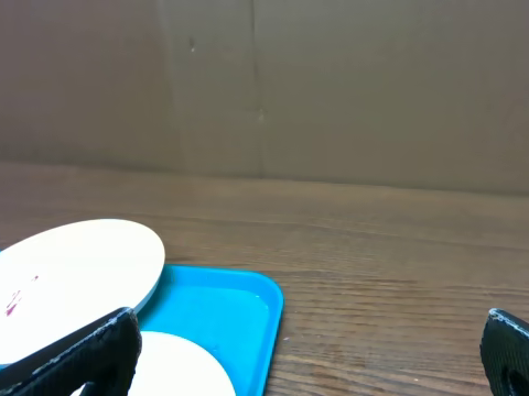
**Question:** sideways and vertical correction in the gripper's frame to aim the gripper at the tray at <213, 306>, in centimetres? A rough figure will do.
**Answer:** 10 cm to the left and 17 cm down.

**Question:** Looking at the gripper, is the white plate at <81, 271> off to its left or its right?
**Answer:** Left.

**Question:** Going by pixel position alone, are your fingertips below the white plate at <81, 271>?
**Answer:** Yes.

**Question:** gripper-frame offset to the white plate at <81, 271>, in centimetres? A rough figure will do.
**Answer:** 25 cm to the left, 16 cm down and 24 cm forward.

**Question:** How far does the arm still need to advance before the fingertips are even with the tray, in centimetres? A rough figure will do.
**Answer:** Around 20 cm.

